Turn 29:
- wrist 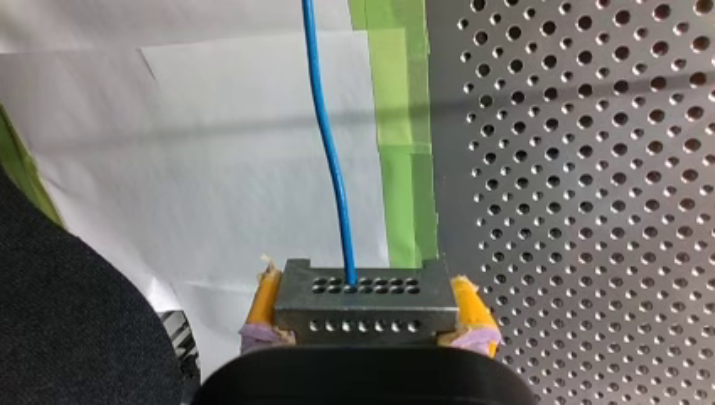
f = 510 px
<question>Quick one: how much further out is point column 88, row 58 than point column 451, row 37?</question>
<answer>approximately 108 millimeters</answer>
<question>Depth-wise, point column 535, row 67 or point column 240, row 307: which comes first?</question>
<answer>point column 535, row 67</answer>
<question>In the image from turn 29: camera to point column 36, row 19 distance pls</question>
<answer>approximately 436 millimeters</answer>
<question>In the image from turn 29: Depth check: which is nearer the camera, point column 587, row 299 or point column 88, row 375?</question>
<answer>point column 587, row 299</answer>
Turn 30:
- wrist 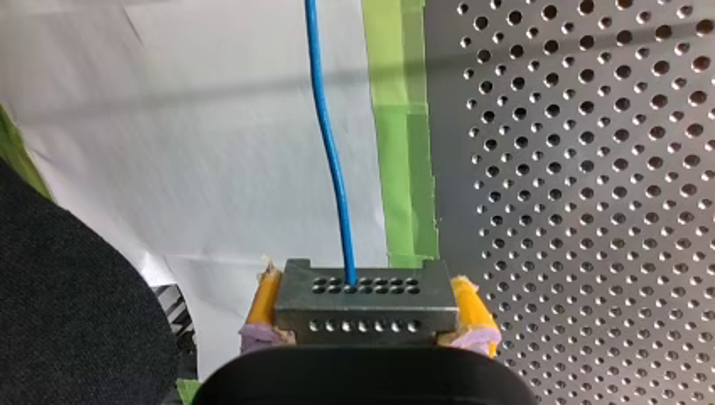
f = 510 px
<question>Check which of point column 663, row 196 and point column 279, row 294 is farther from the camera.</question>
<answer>point column 663, row 196</answer>
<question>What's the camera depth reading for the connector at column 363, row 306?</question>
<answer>approximately 120 millimeters</answer>
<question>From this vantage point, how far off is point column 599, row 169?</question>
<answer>approximately 337 millimeters</answer>
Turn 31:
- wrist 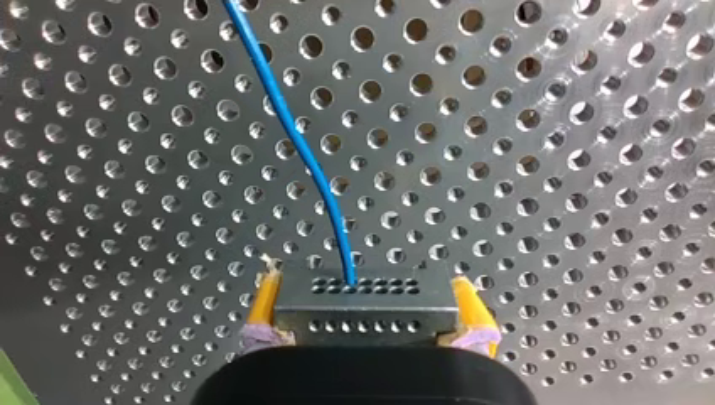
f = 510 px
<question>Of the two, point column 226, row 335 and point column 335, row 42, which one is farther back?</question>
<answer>point column 226, row 335</answer>
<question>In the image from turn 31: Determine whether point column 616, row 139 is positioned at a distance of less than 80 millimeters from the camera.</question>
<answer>no</answer>
